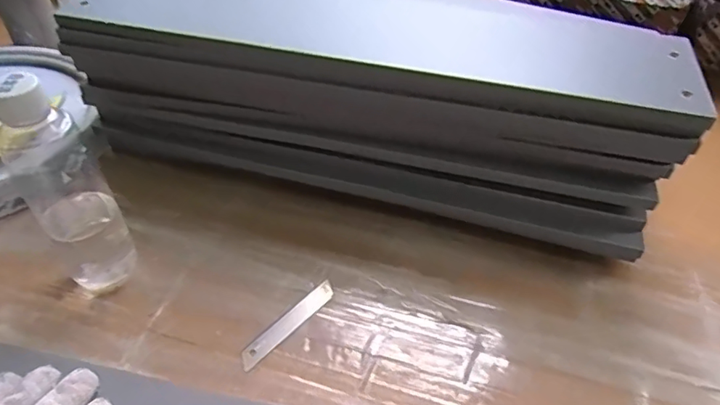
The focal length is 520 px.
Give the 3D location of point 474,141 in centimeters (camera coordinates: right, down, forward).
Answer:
(10.6, -5.7, 48.3)

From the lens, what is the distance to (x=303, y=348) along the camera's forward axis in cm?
41.1

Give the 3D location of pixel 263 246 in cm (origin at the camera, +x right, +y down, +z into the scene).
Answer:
(-8.9, 4.1, 48.2)

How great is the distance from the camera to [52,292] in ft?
1.441

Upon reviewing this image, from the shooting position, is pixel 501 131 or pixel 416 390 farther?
pixel 501 131

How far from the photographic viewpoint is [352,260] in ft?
1.554

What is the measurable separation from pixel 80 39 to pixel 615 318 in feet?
1.715

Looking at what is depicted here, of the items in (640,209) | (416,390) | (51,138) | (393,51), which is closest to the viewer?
(416,390)

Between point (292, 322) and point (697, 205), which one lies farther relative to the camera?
point (697, 205)

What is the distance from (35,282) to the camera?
445 mm

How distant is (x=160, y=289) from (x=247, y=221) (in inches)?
4.06

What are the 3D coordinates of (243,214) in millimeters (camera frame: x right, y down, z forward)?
(-115, 12, 512)

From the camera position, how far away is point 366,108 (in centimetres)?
48.5

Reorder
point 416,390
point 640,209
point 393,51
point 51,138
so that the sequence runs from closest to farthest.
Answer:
point 416,390 → point 640,209 → point 51,138 → point 393,51

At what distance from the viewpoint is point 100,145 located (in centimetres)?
55.0

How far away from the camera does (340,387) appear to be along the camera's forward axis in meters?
0.391

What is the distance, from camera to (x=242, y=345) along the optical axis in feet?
1.341

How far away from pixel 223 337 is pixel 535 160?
31.2 cm

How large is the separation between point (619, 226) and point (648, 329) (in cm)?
9.1

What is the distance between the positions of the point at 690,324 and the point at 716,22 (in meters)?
0.457

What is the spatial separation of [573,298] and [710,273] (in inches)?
5.60

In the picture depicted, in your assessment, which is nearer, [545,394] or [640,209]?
[545,394]

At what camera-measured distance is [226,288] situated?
1.473 feet
